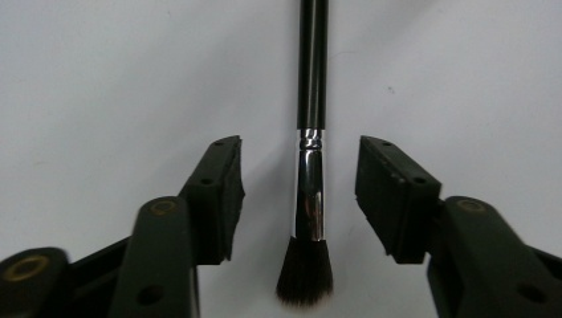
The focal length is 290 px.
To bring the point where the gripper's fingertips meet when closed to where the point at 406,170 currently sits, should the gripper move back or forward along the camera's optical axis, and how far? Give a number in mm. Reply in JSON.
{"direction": "back", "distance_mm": 32}

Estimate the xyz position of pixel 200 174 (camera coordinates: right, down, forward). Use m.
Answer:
(-0.022, 0.004, 0.079)

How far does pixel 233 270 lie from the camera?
5.12 inches

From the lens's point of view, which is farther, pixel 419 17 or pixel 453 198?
pixel 419 17

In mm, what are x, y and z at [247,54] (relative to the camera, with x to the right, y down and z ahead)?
(-15, -46, 125)

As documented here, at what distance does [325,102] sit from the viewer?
11.9 cm

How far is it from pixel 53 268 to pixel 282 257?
8.9 centimetres

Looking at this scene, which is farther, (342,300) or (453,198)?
(342,300)

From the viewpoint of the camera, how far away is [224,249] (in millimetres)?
79

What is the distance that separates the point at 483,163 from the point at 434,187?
0.227 feet

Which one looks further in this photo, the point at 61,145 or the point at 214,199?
the point at 61,145

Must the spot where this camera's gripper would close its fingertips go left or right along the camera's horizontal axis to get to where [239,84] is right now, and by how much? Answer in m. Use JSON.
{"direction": "left", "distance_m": 0.028}

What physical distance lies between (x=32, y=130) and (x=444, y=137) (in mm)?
185

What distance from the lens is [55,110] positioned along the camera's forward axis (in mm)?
131

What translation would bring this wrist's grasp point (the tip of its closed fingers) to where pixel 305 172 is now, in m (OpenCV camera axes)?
(0.000, 0.004, 0.006)

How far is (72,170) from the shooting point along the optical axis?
132 mm

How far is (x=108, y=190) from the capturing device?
0.131 metres

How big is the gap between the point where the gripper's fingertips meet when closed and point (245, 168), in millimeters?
30

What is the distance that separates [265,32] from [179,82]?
1.73 inches

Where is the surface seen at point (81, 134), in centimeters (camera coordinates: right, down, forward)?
(-9.1, -1.1, 13.1)

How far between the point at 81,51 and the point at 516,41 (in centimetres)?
18.9

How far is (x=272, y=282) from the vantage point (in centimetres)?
13.0

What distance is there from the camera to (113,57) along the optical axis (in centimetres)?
12.8

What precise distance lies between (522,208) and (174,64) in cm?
16.4

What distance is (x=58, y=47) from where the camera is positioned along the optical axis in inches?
5.10
